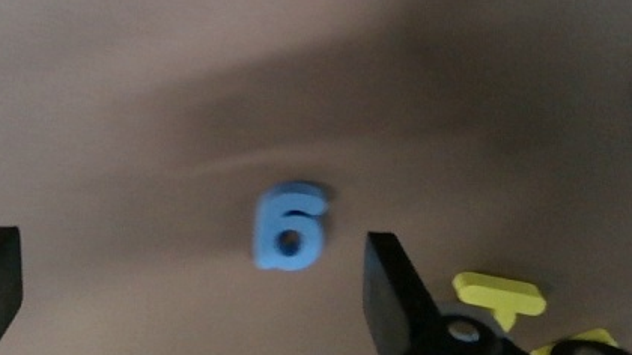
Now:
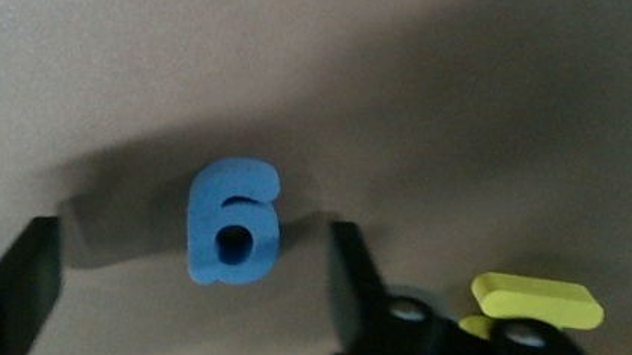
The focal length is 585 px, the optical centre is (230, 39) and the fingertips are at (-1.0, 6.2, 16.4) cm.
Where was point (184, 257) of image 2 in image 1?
[249, 247]
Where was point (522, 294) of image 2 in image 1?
[492, 288]
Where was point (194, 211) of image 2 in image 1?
[263, 219]
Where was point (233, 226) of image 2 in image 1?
[290, 230]
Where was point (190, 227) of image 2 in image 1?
[257, 229]
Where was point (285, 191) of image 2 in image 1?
[327, 207]
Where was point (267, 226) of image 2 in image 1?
[314, 231]
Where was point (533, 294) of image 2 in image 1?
[499, 289]
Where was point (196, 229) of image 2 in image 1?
[262, 231]
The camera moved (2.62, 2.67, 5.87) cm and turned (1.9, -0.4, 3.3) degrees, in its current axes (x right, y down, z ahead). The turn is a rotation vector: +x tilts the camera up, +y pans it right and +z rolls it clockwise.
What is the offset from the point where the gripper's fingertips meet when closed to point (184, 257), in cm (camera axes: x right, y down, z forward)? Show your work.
Same point in image 1: (249, 247)
Lens distortion: small
Without the rotation = (249, 247) rotated by (-1.9, 0.4, -3.3) degrees = (266, 268)
Shift in x = 266 - 184 = 82 px
Pixels from centre = 266 - 230 = 36 px
Depth = (focal length × move right - pixels from centre × move ahead) / shift = (585 × 2.62 - 36 × 5.87) / 82 = (1532.7 - 211.32) / 82 = 1321.38 / 82 = 16.1 cm
Right of the camera = (x - centre x) × depth / focal length = (184 - 230) × 16.1 / 585 = -1.3 cm
Down from the camera = (y - centre y) × depth / focal length = (257 - 39) × 16.1 / 585 = 6.0 cm
From the fingertips = (right, down, depth) - fingertips = (-1.3, 6.0, 16.1) - (-1.0, 6.2, 16.4) = (-0.3, -0.2, -0.3) cm
Between the fingers? yes
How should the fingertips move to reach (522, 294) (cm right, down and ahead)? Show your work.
Same point in image 1: (492, 288)
Lens distortion: small
Without the rotation = (492, 288) rotated by (-1.9, 0.4, -3.3) degrees = (515, 296)
Shift in x = 515 - 522 = -7 px, too small to triangulate
Estimated depth ≈ 15.4 cm
Right of the camera = (x - centre x) × depth / focal length = (522 - 230) × 15.4 / 585 = 7.7 cm
Down from the camera = (y - centre y) × depth / focal length = (294 - 39) × 15.4 / 585 = 6.7 cm
From the fingertips = (right, down, depth) - fingertips = (7.7, 6.7, 15.4) - (-1.0, 6.2, 16.4) = (8.7, 0.5, -1.0) cm
Between the fingers? no
